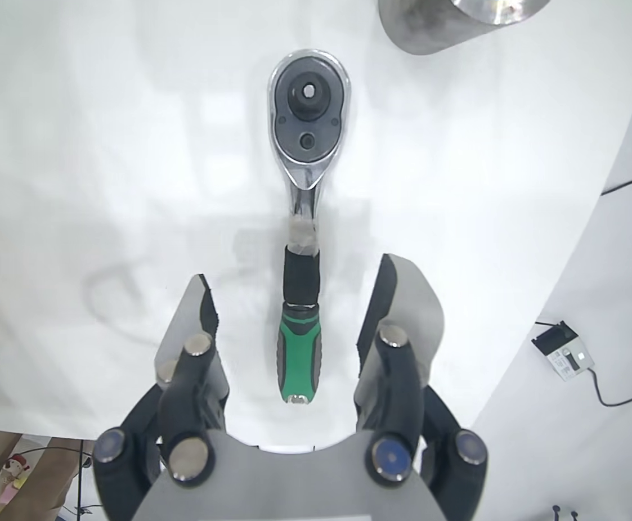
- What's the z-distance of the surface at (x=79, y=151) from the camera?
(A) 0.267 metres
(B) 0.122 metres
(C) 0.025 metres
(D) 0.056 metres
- B
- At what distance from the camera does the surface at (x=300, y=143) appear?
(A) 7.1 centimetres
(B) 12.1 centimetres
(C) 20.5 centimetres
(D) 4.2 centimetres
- B
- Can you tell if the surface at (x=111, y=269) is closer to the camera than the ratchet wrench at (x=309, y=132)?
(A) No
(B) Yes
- A
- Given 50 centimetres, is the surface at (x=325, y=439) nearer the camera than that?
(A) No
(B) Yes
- B
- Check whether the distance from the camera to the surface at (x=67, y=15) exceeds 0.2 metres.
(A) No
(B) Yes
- A
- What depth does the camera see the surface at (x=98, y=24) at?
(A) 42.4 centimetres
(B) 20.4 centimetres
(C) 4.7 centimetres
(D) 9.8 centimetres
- D
